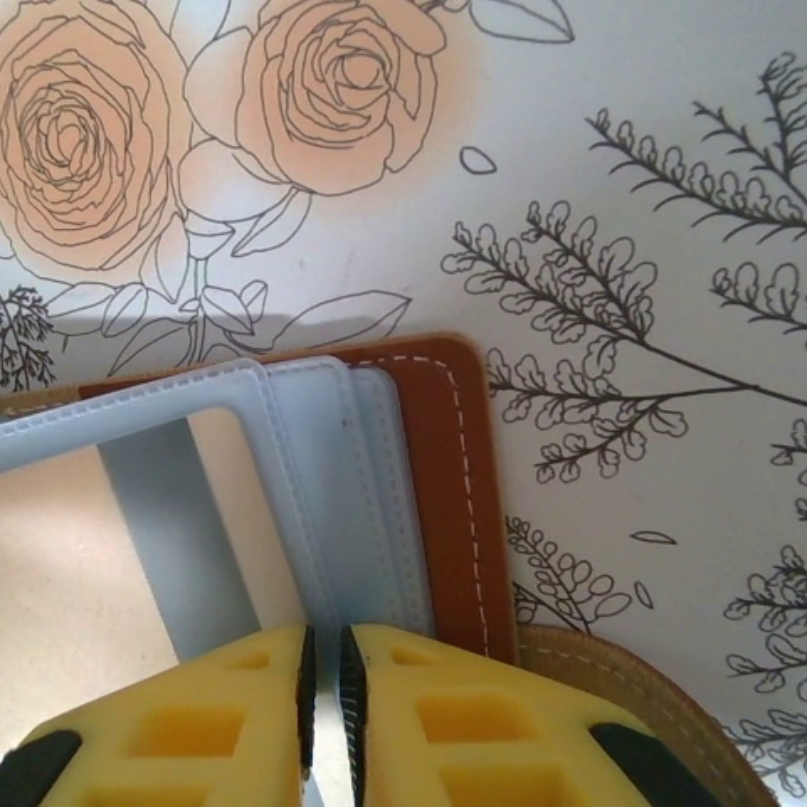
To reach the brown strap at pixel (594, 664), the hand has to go right.
